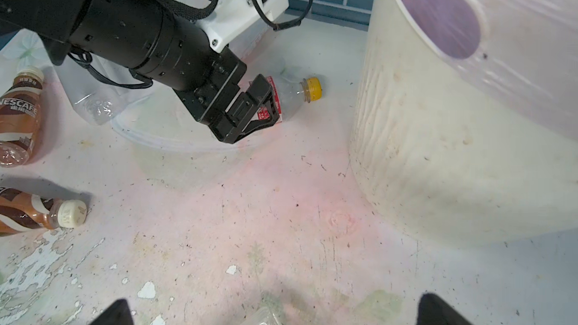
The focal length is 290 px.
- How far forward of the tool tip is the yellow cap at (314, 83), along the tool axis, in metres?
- 0.336 m
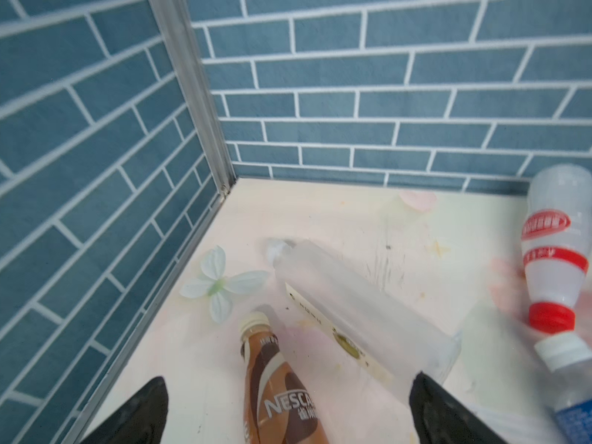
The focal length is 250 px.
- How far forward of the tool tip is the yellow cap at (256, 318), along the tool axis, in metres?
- 0.139 m
